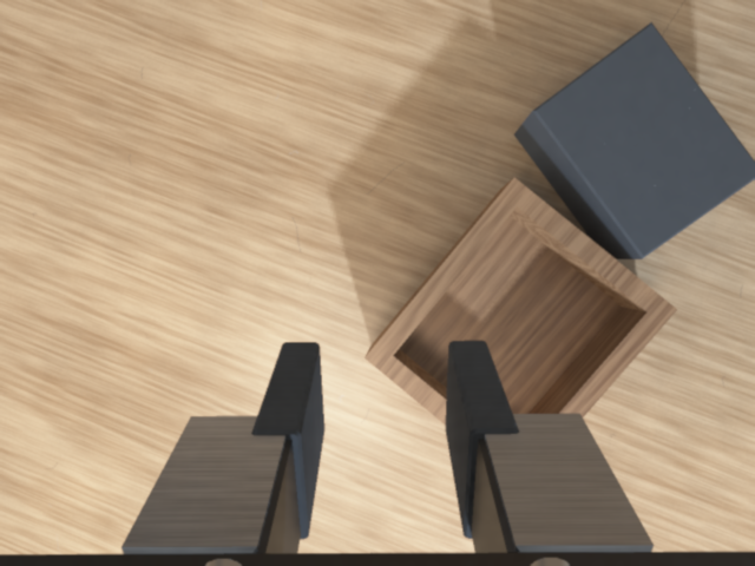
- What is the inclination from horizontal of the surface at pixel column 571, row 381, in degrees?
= 90
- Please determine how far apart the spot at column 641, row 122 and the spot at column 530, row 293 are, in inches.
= 2.8
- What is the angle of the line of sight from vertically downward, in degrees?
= 4
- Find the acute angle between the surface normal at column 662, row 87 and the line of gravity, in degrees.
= 0
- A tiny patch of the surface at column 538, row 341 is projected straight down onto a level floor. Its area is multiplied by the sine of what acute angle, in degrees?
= 90
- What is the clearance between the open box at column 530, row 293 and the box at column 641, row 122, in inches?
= 0.2
